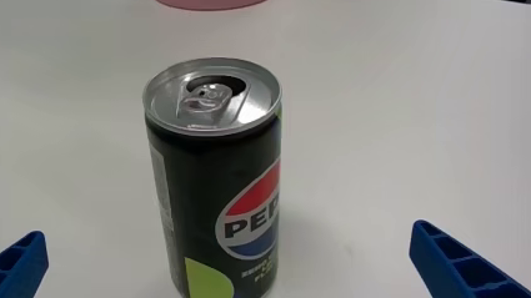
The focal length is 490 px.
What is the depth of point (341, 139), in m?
0.32
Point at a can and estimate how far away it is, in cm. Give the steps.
Pixel: (215, 185)
Endpoints: (155, 185), (279, 185)
Size in pixels = 279 − 155 = 124 px
Physical size ≈ 4.8 cm
Distance from the camera = focal length × physical size ÷ size in pixels = 490 × 4.8 ÷ 124 = 19.0 cm
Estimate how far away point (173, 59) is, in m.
0.42
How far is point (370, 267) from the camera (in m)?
0.23
